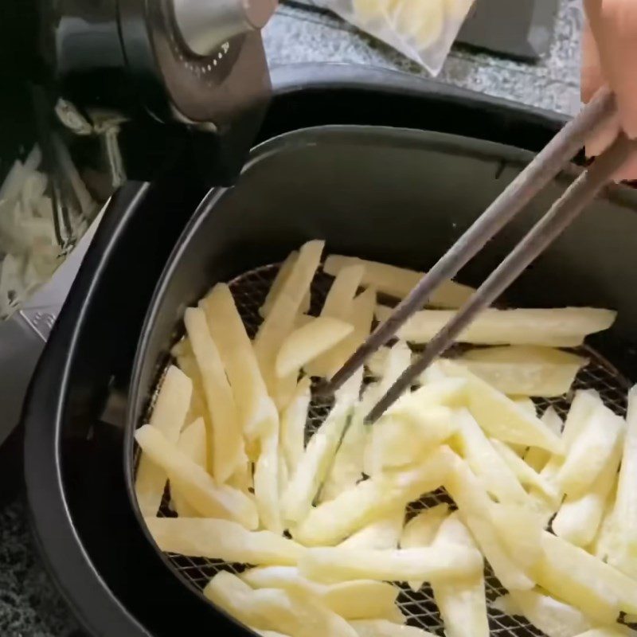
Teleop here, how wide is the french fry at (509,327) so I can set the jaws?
0.013 m
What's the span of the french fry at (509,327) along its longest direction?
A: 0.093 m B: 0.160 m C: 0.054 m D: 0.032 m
A
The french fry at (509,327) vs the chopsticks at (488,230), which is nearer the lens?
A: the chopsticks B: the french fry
A
